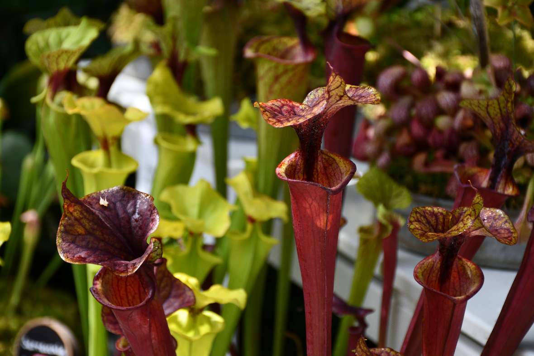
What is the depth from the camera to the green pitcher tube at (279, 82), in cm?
124.8
